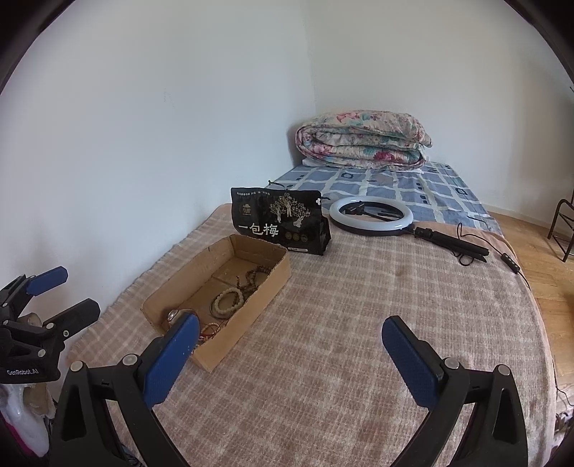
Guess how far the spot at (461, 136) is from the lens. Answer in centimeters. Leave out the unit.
103.3

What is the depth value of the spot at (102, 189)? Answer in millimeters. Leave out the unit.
362

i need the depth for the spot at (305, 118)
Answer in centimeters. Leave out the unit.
126.8

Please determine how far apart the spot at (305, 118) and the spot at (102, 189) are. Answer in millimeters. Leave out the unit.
1280

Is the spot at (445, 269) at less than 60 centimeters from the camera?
Yes.

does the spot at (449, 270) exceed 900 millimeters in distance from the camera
No.

